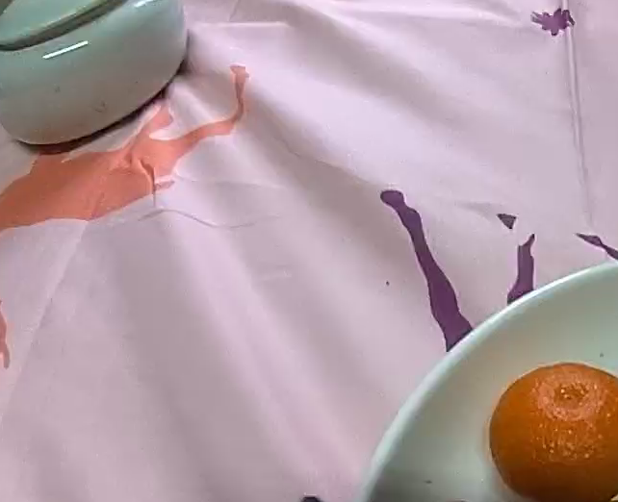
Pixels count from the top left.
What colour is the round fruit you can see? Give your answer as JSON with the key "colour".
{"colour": "orange"}

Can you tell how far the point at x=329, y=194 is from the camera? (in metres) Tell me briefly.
About 0.267 meters.

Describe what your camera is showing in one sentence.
An orange fruit sits in a pale dish at the lower right, and a pale green, rounded ceramic container stands at the upper left, both on a light pink cloth with coral and purple patterns.

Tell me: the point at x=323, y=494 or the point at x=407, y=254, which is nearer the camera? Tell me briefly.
The point at x=323, y=494 sits closer.

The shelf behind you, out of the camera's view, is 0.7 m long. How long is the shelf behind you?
0.7 m

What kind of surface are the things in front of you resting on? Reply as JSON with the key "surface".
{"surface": "patterned cloth"}

